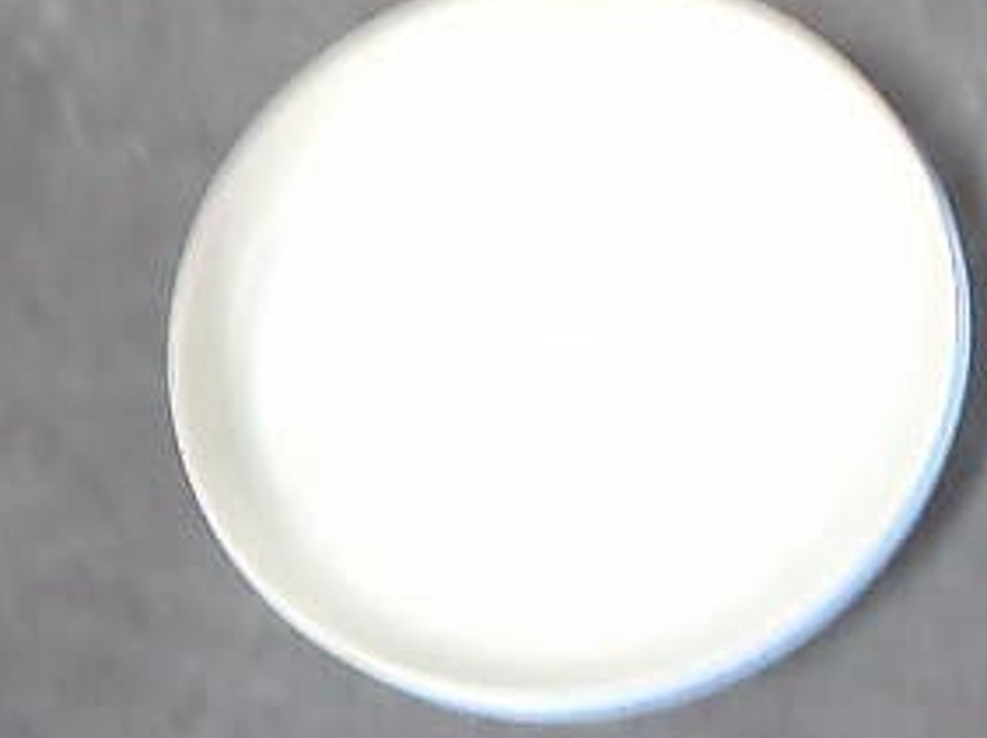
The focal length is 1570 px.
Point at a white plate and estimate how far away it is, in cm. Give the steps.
Position in the image: (568, 323)
Opposite edges: (225, 548), (906, 140)
Apparent size = √((906 − 225)² + (548 − 140)²) = 794 px
True size ≈ 20.2 cm
Depth = focal length × true size ÷ apparent size = 1570 × 20.2 ÷ 794 = 39.9 cm
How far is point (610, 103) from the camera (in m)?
0.441
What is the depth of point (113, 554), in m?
0.449
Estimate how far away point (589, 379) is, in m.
0.421
